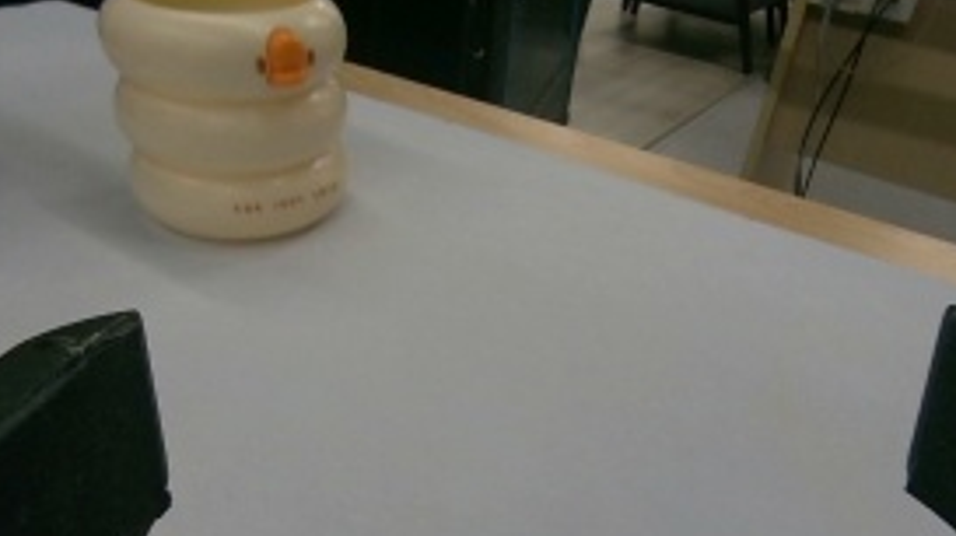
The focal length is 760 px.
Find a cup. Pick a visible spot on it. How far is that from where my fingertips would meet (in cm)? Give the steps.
Where the fingertips would meet: at (542, 394), depth ≈ 11.2 cm
Cup: at (229, 96), depth ≈ 30.7 cm
Forward = object depth − fingertip depth = 30.7 − 11.2 = 19.5 cm
Right of the fingertips ≈ -11.1 cm
Down from the fingertips ≈ -10.9 cm
Straight-line distance = √(forward² + right² + down²) = √(19.5² + (-11.1)² + (-10.9)²) = 24.9 cm
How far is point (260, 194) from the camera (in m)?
0.34
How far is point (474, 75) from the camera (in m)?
1.70
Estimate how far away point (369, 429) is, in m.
0.26
